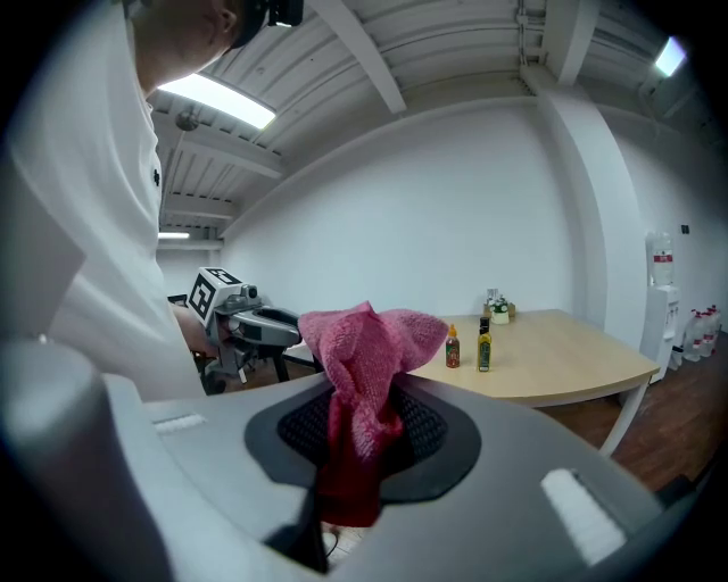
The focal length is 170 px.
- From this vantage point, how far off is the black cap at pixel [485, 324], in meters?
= 0.54
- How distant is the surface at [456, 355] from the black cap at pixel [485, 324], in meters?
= 0.17
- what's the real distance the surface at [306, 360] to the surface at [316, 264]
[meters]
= 1.48
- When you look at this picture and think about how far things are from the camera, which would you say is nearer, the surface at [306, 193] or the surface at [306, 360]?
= surface at [306, 193]
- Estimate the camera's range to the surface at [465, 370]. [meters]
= 0.58
